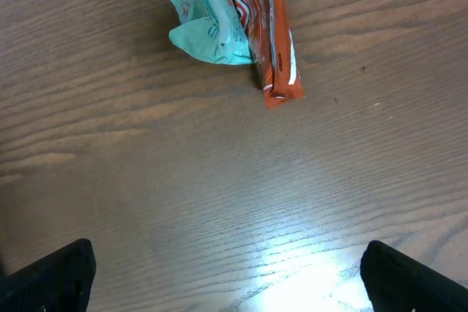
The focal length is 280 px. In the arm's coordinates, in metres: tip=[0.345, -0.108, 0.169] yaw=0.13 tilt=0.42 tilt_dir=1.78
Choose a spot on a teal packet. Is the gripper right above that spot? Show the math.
Teal packet: at (209, 35)
Going straight down, the gripper lands at: (230, 184)
Gap right in the image ≈ -0.018 m
Gap up in the image ≈ 0.125 m
Image right, in the arm's axes = (cos(yaw), sin(yaw)) = (cos(0.13), sin(0.13)) = (0.992, 0.130)
Image up, in the arm's axes = (-sin(yaw), cos(yaw)) = (-0.130, 0.992)
Move = gap right × image right + gap up × image up = -0.018 × (0.992, 0.130) + 0.125 × (-0.130, 0.992) = (-0.034, 0.122) m
Target = tip + move = (0.345, -0.108) + (-0.034, 0.122) = (0.311, 0.014) m
Distance to move = √((-0.034)² + 0.122²) = 0.127 m
Lined up (within 0.02 m)? 0.127 ≥ 0.02, so no
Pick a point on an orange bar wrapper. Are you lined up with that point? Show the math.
Orange bar wrapper: at (263, 14)
Going straight down, the gripper lands at: (230, 184)
Gap right in the image ≈ 0.026 m
Gap up in the image ≈ 0.149 m
Image right, in the arm's axes = (cos(yaw), sin(yaw)) = (cos(0.13), sin(0.13)) = (0.992, 0.130)
Image up, in the arm's axes = (-sin(yaw), cos(yaw)) = (-0.130, 0.992)
Move = gap right × image right + gap up × image up = 0.026 × (0.992, 0.130) + 0.149 × (-0.130, 0.992) = (0.006, 0.151) m
Target = tip + move = (0.345, -0.108) + (0.006, 0.151) = (0.351, 0.043) m
Distance to move = √(0.006² + 0.151²) = 0.151 m
Lined up (within 0.02 m)? 0.151 ≥ 0.02, so no
